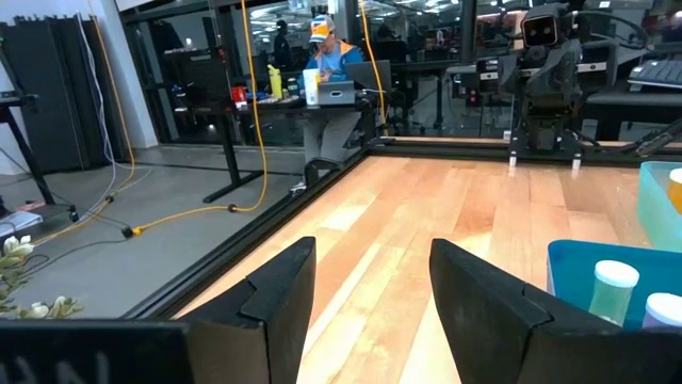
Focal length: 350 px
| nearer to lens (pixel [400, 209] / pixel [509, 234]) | pixel [509, 234] |
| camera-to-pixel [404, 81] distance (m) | 3.1 |
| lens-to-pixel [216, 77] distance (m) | 2.4 |
